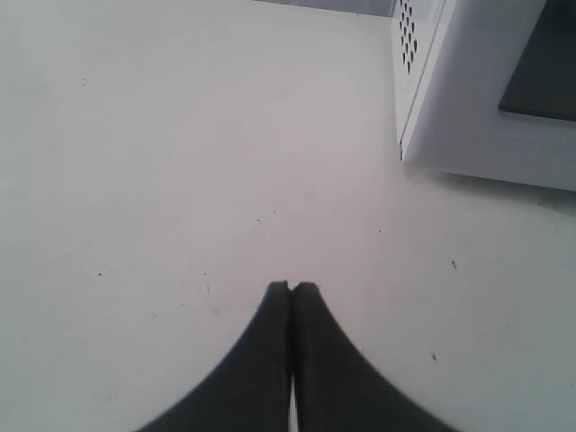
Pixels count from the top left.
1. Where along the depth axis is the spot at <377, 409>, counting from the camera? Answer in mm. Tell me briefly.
Depth: 65 millimeters.
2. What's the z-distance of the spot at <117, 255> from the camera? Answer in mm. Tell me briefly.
Depth: 278 millimeters.
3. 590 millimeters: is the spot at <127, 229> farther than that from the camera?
Nope
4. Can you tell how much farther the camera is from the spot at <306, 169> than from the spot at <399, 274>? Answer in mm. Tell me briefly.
Depth difference is 75 millimeters.
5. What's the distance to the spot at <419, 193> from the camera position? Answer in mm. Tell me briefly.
The depth is 353 millimeters.
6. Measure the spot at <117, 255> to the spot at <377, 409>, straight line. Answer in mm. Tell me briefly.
Estimated: 244 millimeters.
